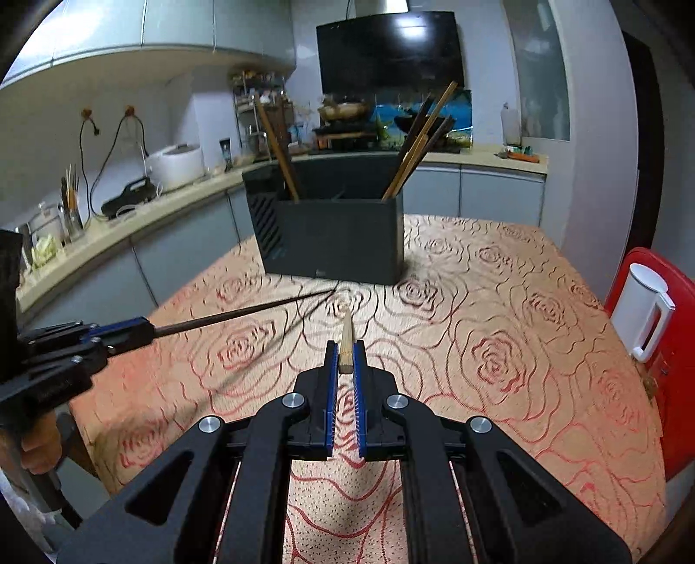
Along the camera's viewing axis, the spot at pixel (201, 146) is one hundred three centimetres out.
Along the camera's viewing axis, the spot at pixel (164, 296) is seventy centimetres out.
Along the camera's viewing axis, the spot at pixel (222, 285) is forty centimetres out.
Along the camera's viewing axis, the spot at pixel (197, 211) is seventy-eight centimetres out.
